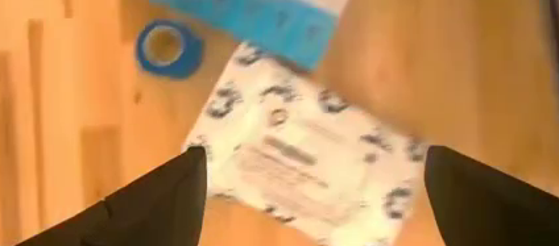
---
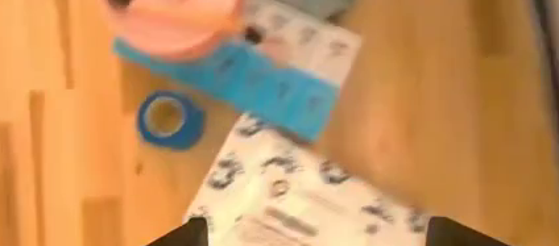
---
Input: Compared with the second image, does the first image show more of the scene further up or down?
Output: Down.
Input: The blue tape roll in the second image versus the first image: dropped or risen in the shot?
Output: Dropped.
